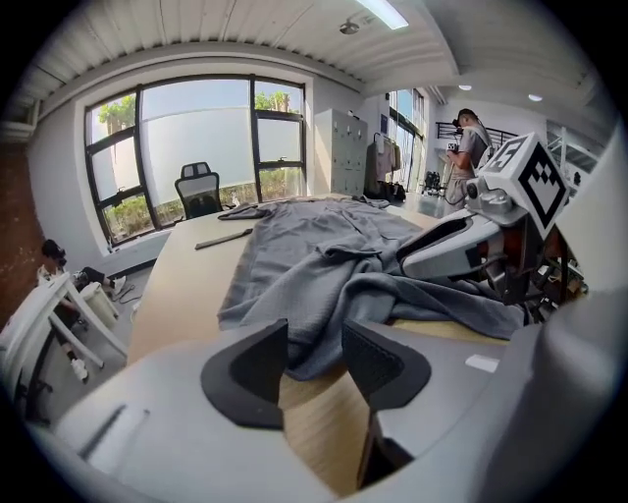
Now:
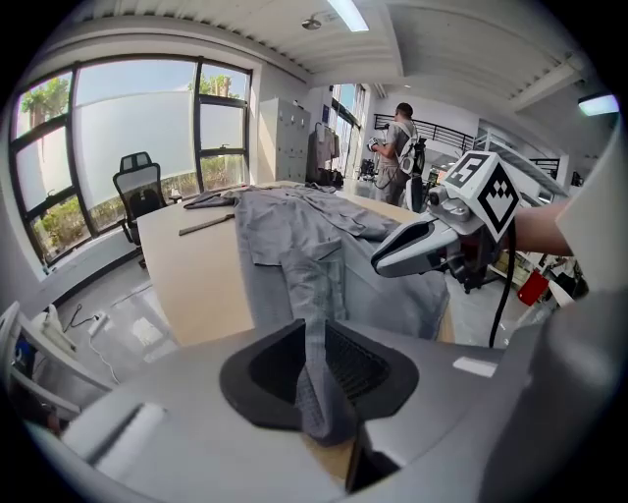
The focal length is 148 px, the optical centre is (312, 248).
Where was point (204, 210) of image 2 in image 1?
[237, 222]
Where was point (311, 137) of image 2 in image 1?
[370, 148]
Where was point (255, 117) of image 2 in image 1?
[311, 130]
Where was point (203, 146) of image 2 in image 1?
[262, 159]
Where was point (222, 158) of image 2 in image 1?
[282, 171]
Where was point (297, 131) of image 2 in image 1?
[354, 142]
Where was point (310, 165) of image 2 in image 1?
[369, 178]
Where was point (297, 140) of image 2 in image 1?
[354, 152]
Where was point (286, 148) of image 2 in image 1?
[342, 160]
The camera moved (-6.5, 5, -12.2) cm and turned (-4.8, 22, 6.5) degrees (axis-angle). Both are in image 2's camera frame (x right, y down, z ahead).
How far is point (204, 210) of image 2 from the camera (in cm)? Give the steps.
Match in image 1: (237, 222)
Lens distortion: too large to triangulate
Depth by eye ≈ 46.7 cm
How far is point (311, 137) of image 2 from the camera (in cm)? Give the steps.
Match in image 1: (370, 148)
Lens distortion: too large to triangulate
Depth by eye ≈ 292.9 cm
